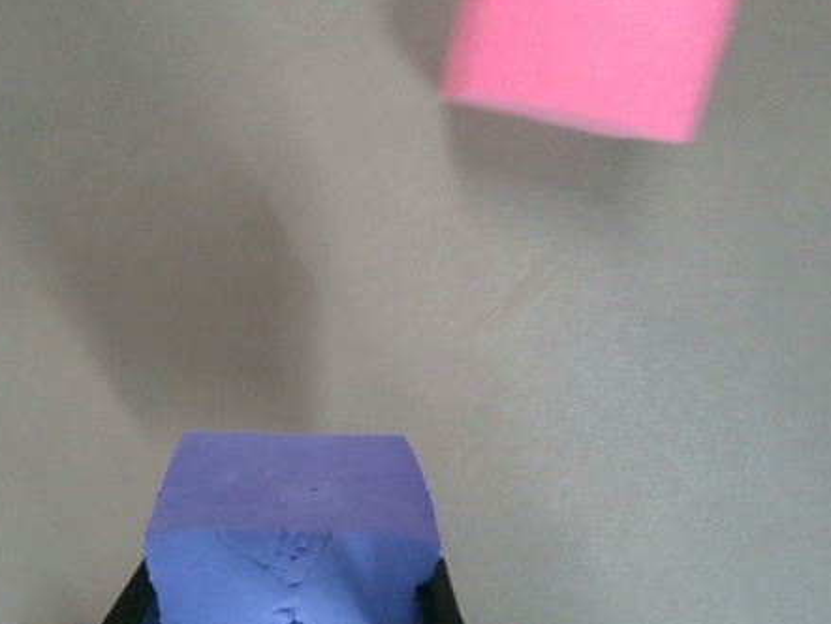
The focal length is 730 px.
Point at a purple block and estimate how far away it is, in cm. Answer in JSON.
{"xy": [292, 547], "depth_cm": 13.5}
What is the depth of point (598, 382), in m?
0.266
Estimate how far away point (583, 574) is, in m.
0.290
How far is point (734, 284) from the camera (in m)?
0.254
